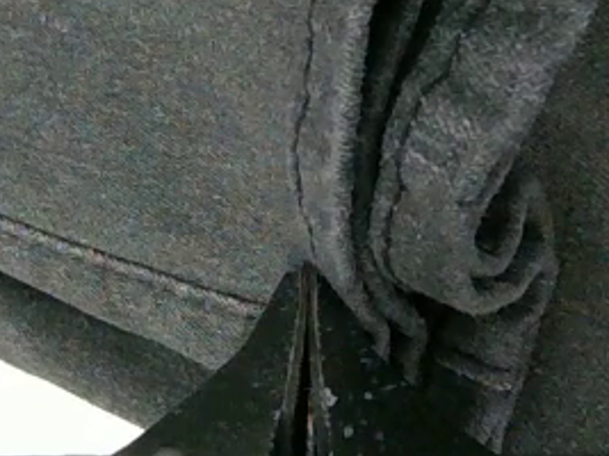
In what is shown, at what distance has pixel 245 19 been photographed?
0.441 ft

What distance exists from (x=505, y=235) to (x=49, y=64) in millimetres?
84

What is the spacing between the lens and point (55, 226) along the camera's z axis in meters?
0.170

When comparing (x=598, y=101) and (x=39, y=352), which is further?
(x=39, y=352)

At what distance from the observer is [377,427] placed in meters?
0.087

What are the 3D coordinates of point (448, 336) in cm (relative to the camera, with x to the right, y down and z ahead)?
(2.2, 1.7, 14.0)

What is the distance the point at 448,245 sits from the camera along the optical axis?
12.3cm

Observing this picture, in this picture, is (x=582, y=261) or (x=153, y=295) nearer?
(x=582, y=261)

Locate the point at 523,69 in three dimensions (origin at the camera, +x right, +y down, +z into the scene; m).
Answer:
(0.028, -0.020, 0.113)

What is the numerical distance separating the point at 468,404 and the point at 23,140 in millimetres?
92

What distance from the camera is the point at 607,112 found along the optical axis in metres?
0.123

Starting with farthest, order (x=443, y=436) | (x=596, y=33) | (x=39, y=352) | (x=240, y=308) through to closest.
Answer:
(x=39, y=352), (x=240, y=308), (x=596, y=33), (x=443, y=436)

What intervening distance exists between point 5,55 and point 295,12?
0.061m

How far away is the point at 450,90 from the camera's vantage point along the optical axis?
0.390ft

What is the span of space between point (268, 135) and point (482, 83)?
3.8cm

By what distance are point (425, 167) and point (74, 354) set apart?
9.9 centimetres

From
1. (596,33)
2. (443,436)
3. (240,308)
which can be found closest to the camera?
(443,436)

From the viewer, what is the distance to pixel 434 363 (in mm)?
143

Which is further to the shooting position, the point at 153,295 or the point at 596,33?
the point at 153,295

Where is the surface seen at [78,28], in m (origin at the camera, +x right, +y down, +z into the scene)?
(-0.038, -0.034, 0.150)

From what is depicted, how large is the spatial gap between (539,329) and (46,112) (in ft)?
0.303

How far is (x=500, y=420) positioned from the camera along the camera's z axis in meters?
0.140

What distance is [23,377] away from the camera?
0.731ft
